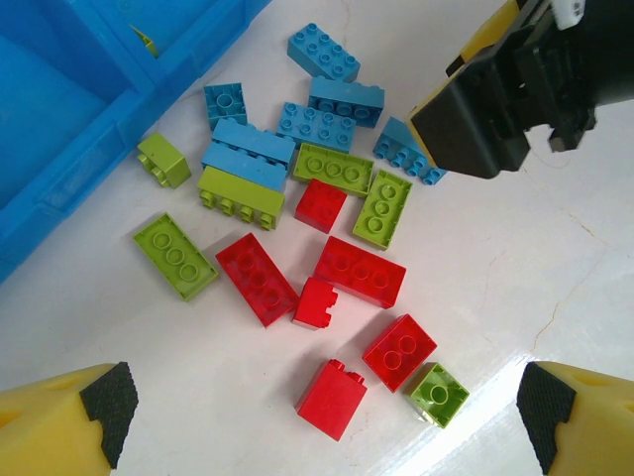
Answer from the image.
The real-world distance between the surface at 81,111 and the red bricks at 357,273 is approximately 0.262 metres.
The red bricks at 357,273 appears at a camera distance of 0.291 metres.
The range from the camera to the surface at 325,306 is 0.271 metres.
Measured point to point, the surface at 578,112 and the surface at 325,306 are 0.184 metres apart.
The z-distance from the camera to the surface at 117,337 is 0.276 metres.
The z-distance from the camera to the surface at 156,297 is 0.288 metres.
The surface at 117,337 and the surface at 529,77 sit about 0.296 metres from each other.
